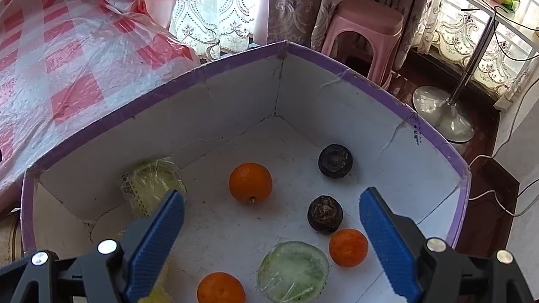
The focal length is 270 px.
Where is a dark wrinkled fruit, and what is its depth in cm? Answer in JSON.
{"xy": [334, 158], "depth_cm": 29.4}
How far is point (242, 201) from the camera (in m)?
0.260
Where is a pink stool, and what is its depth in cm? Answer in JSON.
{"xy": [377, 22], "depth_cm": 93.6}
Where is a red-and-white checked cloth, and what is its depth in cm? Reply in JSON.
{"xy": [57, 38], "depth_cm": 29.1}
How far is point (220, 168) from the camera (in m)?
0.302
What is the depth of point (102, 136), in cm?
19.4
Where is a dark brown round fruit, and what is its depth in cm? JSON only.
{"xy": [325, 212], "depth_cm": 25.1}
